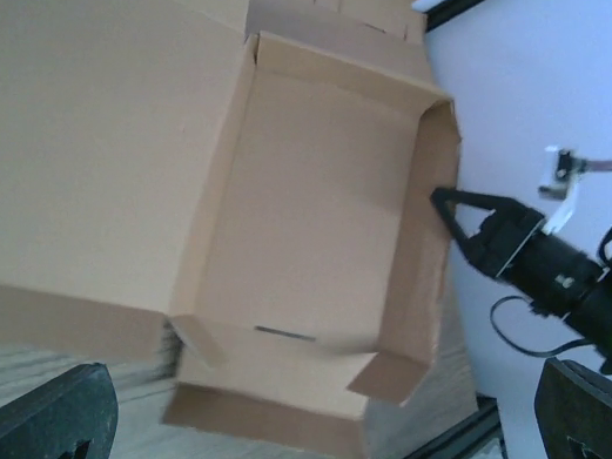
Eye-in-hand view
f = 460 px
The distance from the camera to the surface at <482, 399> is 825 millimetres.
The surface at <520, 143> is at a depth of 790 millimetres.
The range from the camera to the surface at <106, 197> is 321 millimetres.
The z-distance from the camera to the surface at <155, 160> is 338 millimetres.
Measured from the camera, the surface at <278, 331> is 457 millimetres away.
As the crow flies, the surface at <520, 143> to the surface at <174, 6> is 651 millimetres.
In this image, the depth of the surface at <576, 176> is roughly 366 millimetres.
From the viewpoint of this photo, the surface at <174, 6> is 348 millimetres away.
